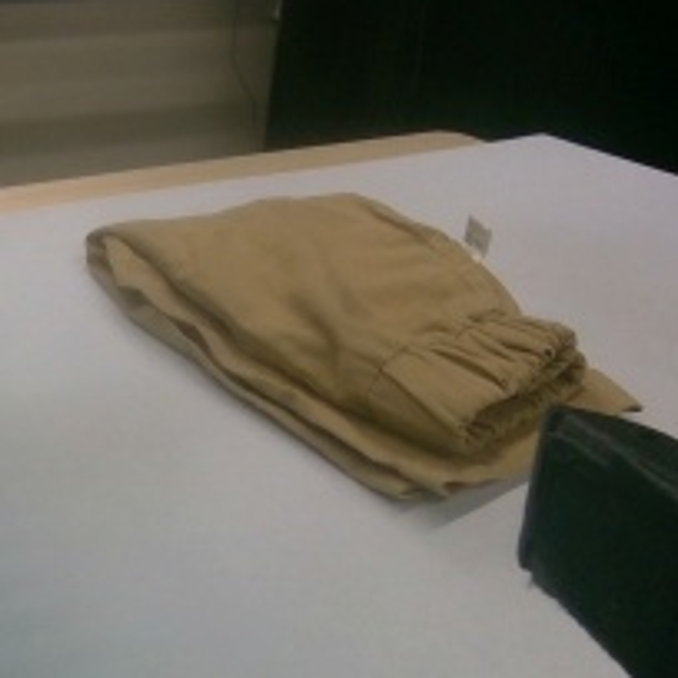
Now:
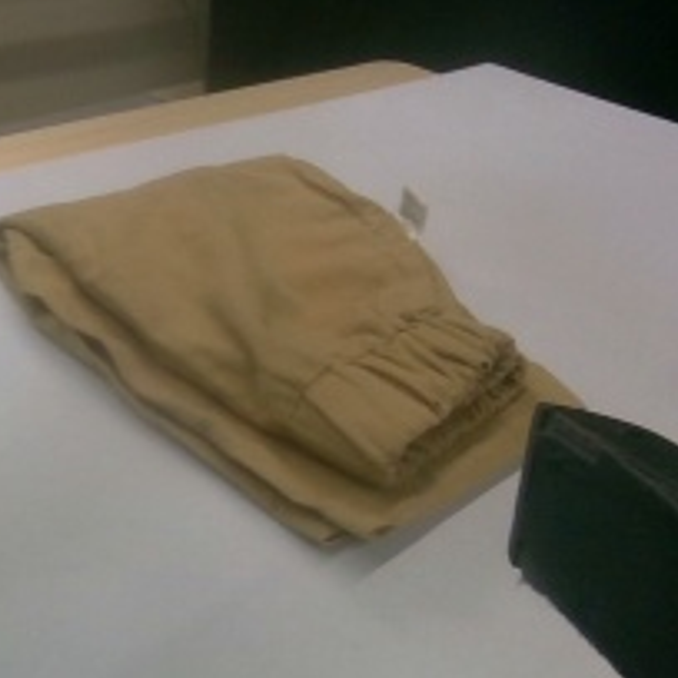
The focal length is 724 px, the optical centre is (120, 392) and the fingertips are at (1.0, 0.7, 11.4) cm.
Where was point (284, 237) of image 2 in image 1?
[356, 257]
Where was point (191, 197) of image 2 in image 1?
[273, 218]
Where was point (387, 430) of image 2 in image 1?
[459, 399]
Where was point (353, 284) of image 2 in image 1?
[422, 296]
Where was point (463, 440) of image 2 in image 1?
[525, 425]
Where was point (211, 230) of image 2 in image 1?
[292, 243]
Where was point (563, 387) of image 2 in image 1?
[621, 390]
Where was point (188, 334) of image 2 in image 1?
[273, 323]
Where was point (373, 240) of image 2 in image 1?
[440, 261]
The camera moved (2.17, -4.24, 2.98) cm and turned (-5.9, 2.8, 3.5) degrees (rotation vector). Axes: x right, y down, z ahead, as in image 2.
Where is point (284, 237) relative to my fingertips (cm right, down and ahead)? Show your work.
Same point in image 1: (356, 257)
Lens distortion: small
With the camera's turn undone = (356, 257) rotated by (5.9, -2.8, -3.5) degrees = (312, 167)
Parallax in y = 167 - 237 = -70 px
Pixels from centre = 167 - 392 = -225 px
Depth = (focal length * move down - pixels from centre * move ahead) / parallax = (724 * (-4.24) - (-225) * 2.98) / (-70) = (-3069.76 - (-670.5)) / (-70) = -2399.26 / (-70) = 34.3 cm
Right of the camera = (x - centre x) * depth / focal length = (284 - 120) * 34.3 / 724 = 7.8 cm
Down from the camera = (y - centre y) * depth / focal length = (237 - 392) * 34.3 / 724 = -7.3 cm
Offset = (right, down, depth) - fingertips = (7.8, -7.3, 34.3) - (1.0, 0.7, 11.4) = (6.8, -8.0, 22.9) cm
Between the fingers? no
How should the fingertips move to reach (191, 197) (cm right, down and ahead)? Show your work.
Same point in image 1: (273, 218)
Lens distortion: small
With the camera's turn undone = (273, 218) rotated by (5.9, -2.8, -3.5) degrees = (227, 131)
Parallax in y = 131 - 197 = -66 px
Pixels from centre = 131 - 392 = -261 px
Depth = (focal length * move down - pixels from centre * move ahead) / parallax = (724 * (-4.24) - (-261) * 2.98) / (-66) = (-3069.76 - (-777.78)) / (-66) = -2291.98 / (-66) = 34.7 cm
Right of the camera = (x - centre x) * depth / focal length = (191 - 120) * 34.7 / 724 = 3.4 cm
Down from the camera = (y - centre y) * depth / focal length = (197 - 392) * 34.7 / 724 = -9.3 cm
Offset = (right, down, depth) - fingertips = (3.4, -9.3, 34.7) - (1.0, 0.7, 11.4) = (2.4, -10.0, 23.3) cm
Between the fingers? no
